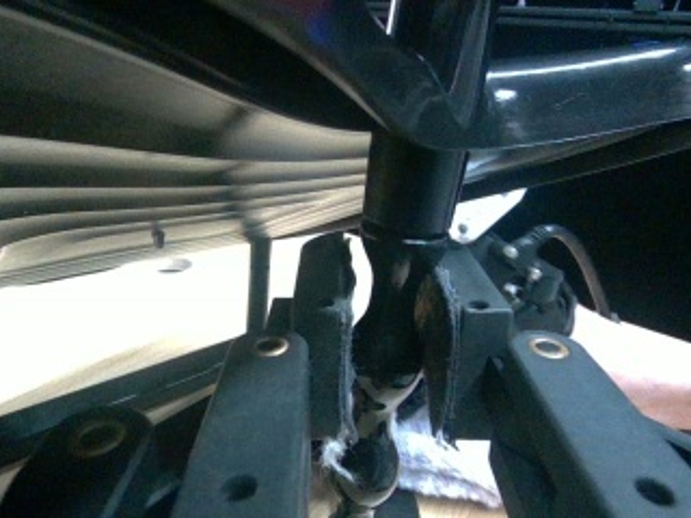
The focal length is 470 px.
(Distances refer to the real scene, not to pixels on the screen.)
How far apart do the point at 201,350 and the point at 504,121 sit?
314mm

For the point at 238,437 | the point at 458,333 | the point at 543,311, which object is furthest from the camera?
the point at 543,311

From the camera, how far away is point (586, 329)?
0.923 feet

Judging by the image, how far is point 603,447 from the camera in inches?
2.19

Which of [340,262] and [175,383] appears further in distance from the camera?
[175,383]

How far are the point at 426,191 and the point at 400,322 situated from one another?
0.027 metres

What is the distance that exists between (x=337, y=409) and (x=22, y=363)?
33.8 cm

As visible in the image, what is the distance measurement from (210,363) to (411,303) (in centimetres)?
27.3

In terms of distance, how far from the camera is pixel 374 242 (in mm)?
92

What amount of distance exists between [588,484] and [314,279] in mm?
55

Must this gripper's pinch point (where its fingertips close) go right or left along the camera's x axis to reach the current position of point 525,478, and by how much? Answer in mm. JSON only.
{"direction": "right", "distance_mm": 18}

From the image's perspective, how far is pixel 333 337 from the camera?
0.079 meters

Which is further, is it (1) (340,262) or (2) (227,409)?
(1) (340,262)

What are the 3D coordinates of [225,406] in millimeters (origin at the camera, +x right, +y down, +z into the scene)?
(-16, 20, 62)

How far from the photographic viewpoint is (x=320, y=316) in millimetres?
79

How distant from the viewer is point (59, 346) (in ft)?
1.146

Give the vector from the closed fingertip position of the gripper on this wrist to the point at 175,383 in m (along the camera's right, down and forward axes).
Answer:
(-0.122, 0.077, 0.199)

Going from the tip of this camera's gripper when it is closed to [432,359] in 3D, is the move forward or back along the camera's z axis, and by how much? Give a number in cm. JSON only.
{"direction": "back", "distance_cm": 2.8}

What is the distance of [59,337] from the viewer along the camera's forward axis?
0.359 m

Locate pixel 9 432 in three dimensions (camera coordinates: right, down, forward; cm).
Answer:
(-19.1, 9.9, 26.0)

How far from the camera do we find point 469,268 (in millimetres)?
89

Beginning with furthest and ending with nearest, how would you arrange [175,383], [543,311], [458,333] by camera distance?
[175,383] > [543,311] > [458,333]

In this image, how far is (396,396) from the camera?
0.098 meters

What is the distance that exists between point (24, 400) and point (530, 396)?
33.2cm

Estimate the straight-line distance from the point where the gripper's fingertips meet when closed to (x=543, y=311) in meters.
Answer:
0.186

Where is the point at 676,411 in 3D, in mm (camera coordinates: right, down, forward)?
(197, 91, 281)

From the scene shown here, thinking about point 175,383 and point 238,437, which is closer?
point 238,437
